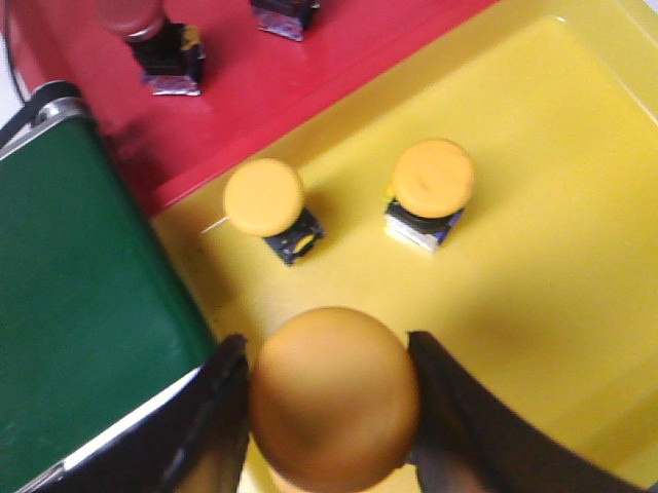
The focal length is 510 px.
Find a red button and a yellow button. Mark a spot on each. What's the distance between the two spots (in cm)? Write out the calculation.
Red button: pixel (140, 15), depth ~ 26.9 cm
Yellow button: pixel (335, 401), depth ~ 9.6 cm
Offset across the image ~ 17.7 cm
Depth offset = 26.9 - 9.6 = 17.3 cm
Straight-line distance = sqrt(offset across the image**2 + depth offset**2) = sqrt(17.7**2 + 17.3**2) = 24.8 cm
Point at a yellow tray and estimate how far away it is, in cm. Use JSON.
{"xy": [555, 205], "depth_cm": 29.4}
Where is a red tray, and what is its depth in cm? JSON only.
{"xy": [307, 71], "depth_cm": 33.3}
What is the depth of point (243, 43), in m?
0.344
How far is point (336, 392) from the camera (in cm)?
9.7
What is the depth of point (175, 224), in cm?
29.6
